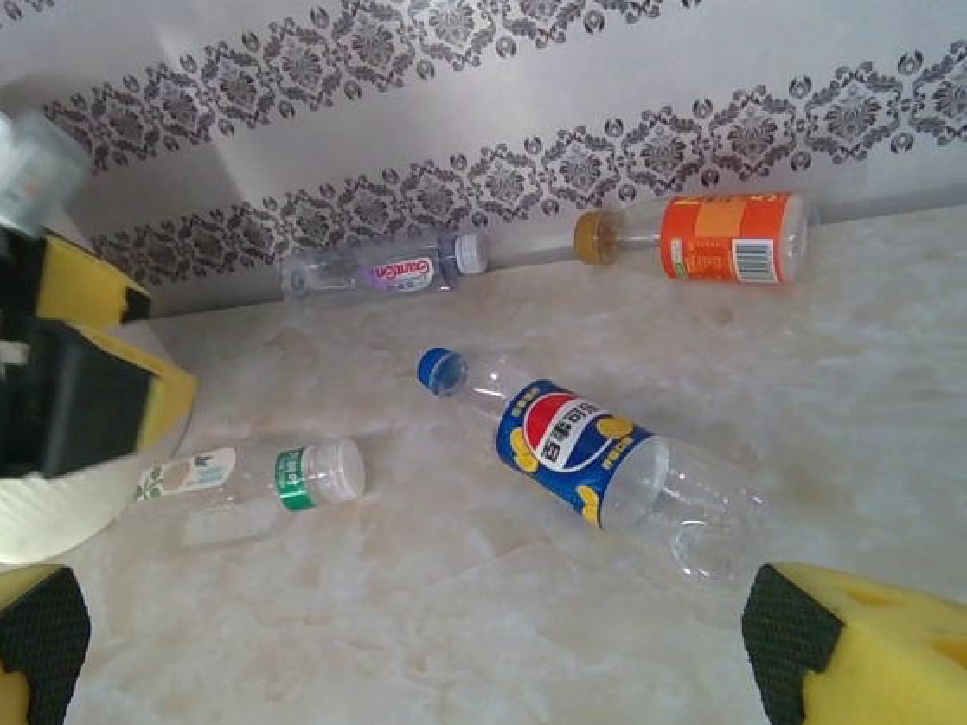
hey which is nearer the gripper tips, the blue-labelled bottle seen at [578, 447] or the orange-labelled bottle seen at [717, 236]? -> the blue-labelled bottle
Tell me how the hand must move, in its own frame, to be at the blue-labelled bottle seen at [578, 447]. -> right by 86 mm, down by 131 mm and forward by 226 mm
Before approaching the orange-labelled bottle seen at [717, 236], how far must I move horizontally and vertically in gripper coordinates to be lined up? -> right by 196 mm and down by 56 mm
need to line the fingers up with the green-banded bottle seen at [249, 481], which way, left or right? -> left
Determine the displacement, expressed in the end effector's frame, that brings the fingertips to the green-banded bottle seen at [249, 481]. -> left by 105 mm, down by 201 mm and forward by 288 mm
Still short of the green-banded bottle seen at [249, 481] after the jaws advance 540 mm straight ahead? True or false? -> false
